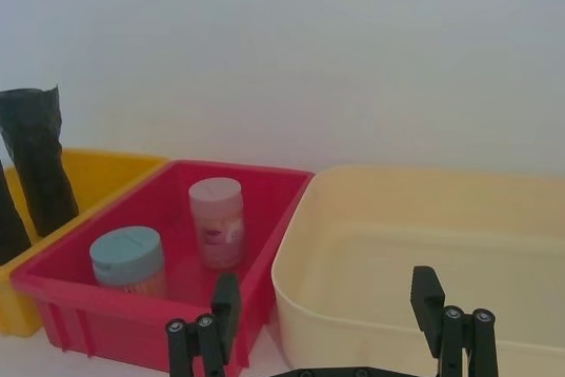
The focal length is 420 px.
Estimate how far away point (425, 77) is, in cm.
48.0
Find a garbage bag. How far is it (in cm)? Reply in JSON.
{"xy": [26, 114], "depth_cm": 40.5}
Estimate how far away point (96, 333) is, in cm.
30.2
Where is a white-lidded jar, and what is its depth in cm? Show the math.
Position in the image: (216, 198)
Opposite edges: (196, 225), (243, 221)
Apparent span = sqrt((243 - 196)^2 + (225 - 221)^2) = 47 px
True span: about 4.4 cm
Distance = focal length * true span / apparent span = 420 * 4.4 / 47 = 39.3 cm
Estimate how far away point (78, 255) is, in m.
0.352
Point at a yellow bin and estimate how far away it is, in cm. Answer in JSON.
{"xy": [101, 175], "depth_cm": 52.9}
